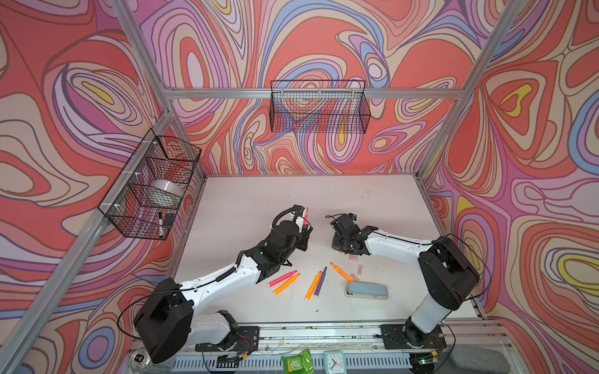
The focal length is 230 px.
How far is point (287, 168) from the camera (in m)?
1.254
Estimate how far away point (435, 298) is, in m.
0.505
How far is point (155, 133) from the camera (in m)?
0.824
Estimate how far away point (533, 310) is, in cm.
66.4
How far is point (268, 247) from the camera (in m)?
0.630
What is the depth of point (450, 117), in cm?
100.8
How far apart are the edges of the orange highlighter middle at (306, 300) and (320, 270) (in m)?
0.120
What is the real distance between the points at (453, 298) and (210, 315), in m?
0.571
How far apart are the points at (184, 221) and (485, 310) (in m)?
1.297
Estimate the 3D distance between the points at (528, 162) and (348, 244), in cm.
58.6
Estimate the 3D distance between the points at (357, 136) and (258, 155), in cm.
50.8
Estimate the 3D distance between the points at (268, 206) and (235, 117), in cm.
43.4
